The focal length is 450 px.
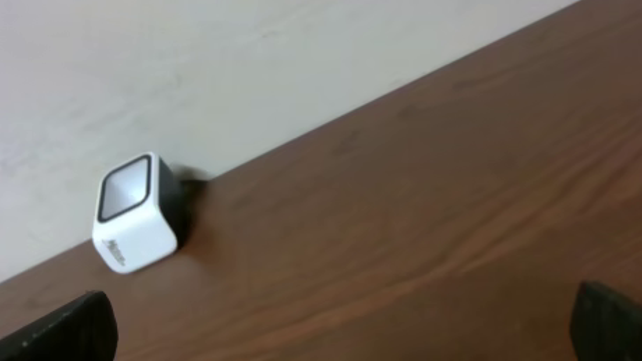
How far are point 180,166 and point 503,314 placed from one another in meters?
0.470

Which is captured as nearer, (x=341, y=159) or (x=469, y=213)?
(x=469, y=213)

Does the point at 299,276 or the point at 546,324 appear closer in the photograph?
the point at 546,324

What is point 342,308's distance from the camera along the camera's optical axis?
0.341 metres

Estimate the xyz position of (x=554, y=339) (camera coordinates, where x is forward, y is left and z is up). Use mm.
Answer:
(248, -130, -88)

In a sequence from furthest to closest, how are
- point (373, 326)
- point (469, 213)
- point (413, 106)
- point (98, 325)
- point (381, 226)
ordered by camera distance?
point (413, 106), point (381, 226), point (469, 213), point (373, 326), point (98, 325)

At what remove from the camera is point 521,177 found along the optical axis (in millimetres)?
361

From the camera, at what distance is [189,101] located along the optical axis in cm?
57.6

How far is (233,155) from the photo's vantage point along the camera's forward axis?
0.619 metres

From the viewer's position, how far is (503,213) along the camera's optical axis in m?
0.341

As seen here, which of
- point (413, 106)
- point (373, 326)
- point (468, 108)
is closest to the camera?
point (373, 326)

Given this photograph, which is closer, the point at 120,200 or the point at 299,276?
the point at 299,276

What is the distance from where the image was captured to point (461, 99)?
19.72 inches

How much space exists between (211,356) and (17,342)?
0.314 m

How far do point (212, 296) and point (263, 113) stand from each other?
0.255 meters

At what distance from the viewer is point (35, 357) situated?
7.3 cm

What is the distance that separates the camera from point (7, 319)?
58.4 cm

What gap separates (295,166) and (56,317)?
483 mm

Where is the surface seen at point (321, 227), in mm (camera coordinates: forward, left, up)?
(436, -1, -45)

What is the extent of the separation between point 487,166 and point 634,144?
0.110 meters

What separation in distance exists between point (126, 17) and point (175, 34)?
2.21 inches

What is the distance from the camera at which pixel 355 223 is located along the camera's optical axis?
1.369 feet

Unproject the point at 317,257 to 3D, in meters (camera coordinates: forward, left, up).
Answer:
(0.403, 0.003, -0.068)
